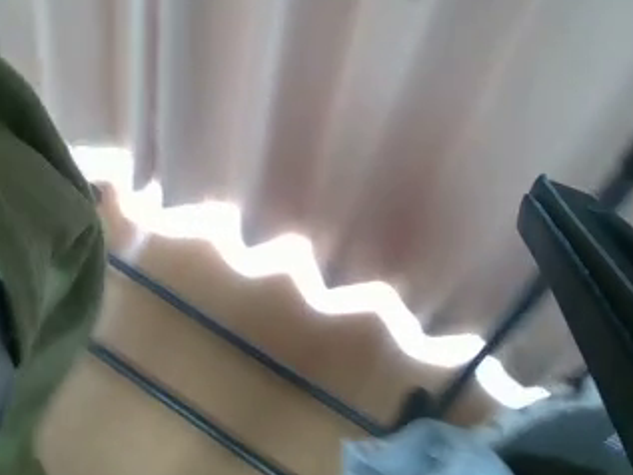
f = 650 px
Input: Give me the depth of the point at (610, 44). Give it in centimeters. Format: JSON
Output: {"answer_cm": 71.8}
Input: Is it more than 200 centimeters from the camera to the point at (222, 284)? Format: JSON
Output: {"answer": false}
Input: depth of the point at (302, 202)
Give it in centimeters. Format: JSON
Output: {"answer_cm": 108.5}
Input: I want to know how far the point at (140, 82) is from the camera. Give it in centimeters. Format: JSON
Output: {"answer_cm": 99.5}
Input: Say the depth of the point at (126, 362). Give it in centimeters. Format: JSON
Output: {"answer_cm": 102.4}
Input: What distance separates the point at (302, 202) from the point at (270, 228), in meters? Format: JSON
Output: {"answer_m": 0.099}
